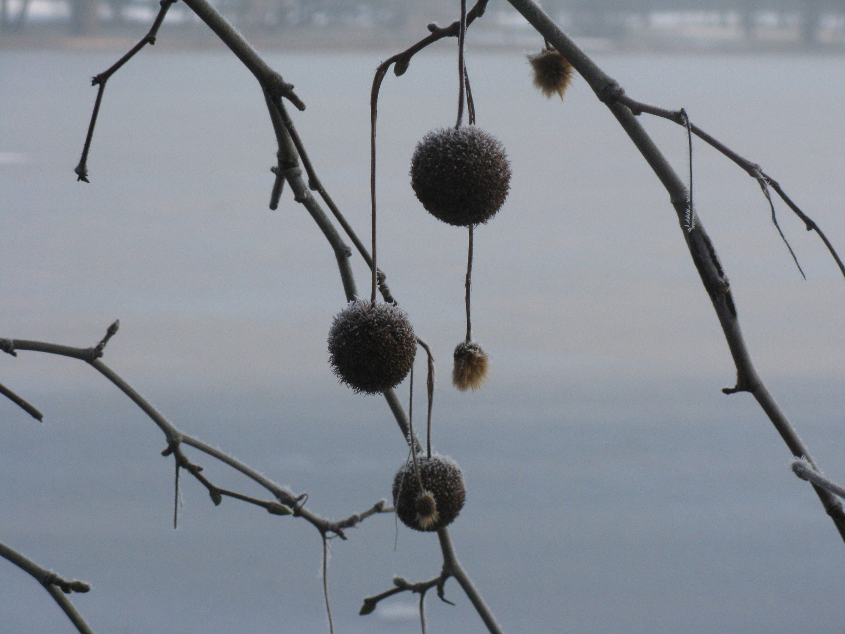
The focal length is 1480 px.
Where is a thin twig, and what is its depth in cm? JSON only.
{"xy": [743, 164], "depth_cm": 34.2}
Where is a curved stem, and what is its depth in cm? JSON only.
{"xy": [469, 286], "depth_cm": 39.7}
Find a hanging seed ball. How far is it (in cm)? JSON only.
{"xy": [460, 175], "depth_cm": 37.3}
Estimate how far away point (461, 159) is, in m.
0.373
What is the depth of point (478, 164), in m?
0.374
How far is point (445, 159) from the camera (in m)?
0.375
